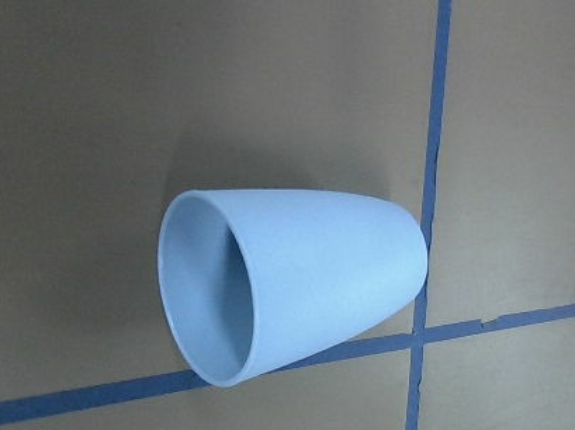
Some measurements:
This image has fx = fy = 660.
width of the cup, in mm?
70 millimetres
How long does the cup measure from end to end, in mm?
117 millimetres
